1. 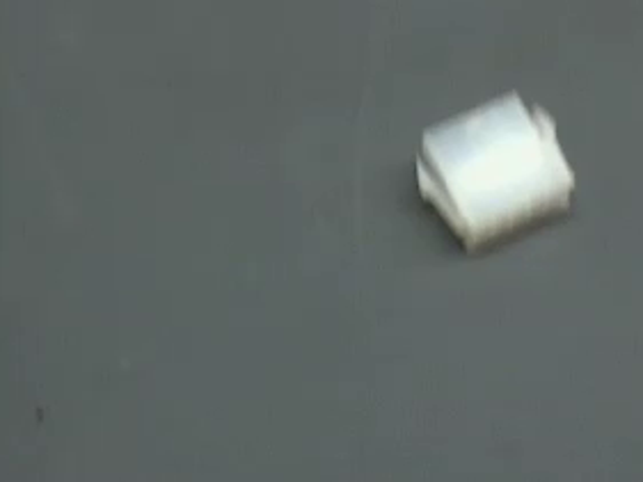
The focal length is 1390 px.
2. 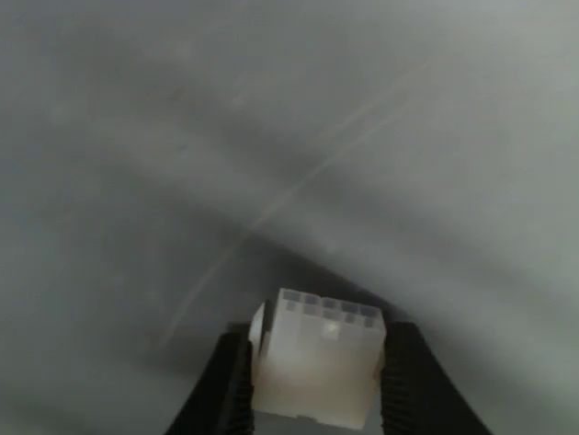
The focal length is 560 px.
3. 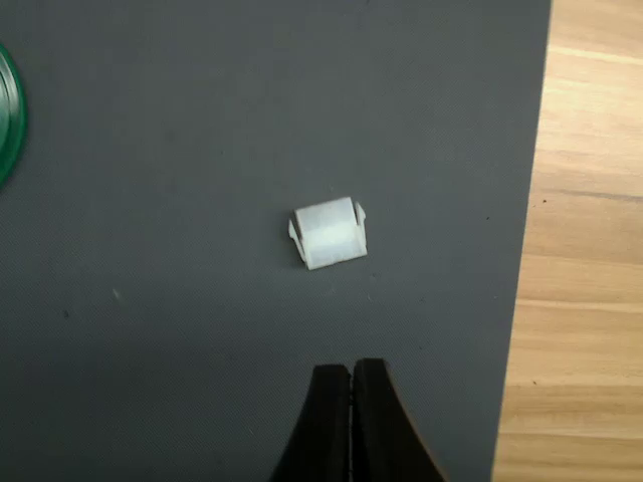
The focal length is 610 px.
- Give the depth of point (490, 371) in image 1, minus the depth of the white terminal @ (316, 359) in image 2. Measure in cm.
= 16.8
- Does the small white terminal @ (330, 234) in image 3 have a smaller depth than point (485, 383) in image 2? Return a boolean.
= False
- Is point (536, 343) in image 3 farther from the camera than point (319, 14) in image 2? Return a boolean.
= True
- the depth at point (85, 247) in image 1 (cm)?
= 29.9
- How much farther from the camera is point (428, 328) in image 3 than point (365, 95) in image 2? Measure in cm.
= 15.8
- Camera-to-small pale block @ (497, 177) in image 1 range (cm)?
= 28.9
